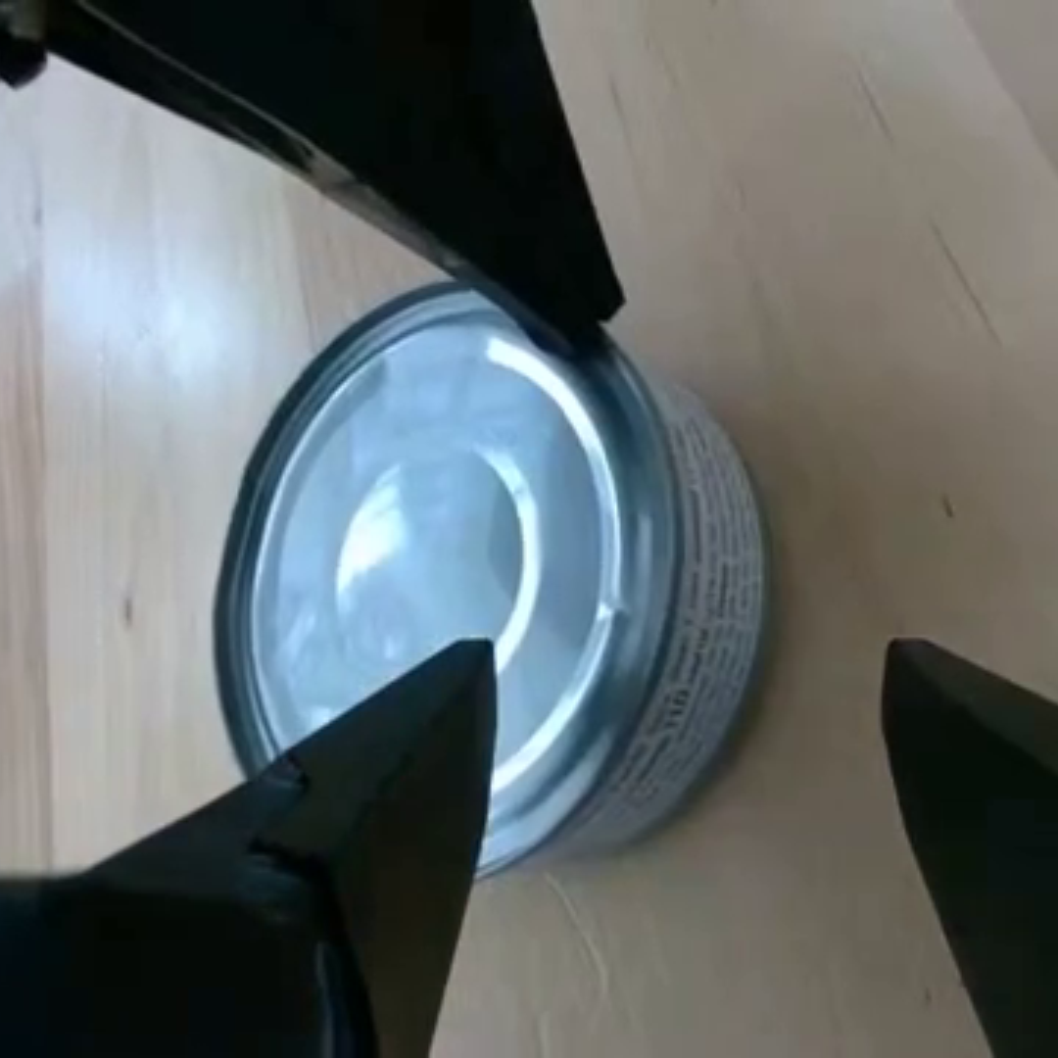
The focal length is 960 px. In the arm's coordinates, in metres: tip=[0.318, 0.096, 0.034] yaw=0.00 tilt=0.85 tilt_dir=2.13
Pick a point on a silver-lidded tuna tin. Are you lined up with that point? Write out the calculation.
Silver-lidded tuna tin: pixel (498, 495)
Going straight down, the gripper lands at: (805, 723)
Gap right in the picture ≈ -0.029 m
Gap up in the picture ≈ 0.029 m
Picture right, in the arm's axes = (cos(yaw), sin(yaw)) = (cos(0.00), sin(0.00)) = (1.000, 0.000)
Picture up, in the arm's axes = (-sin(yaw), cos(yaw)) = (0.000, 1.000)
Move = gap right × picture right + gap up × picture up = -0.029 × (1.000, 0.000) + 0.029 × (0.000, 1.000) = (-0.029, 0.029) m
Target = tip + move = (0.318, 0.096) + (-0.029, 0.029) = (0.289, 0.125) m
Length of the move = √((-0.029)² + 0.029²) = 0.041 m
Lined up (within 0.02 m)? 0.041 ≥ 0.02, so no
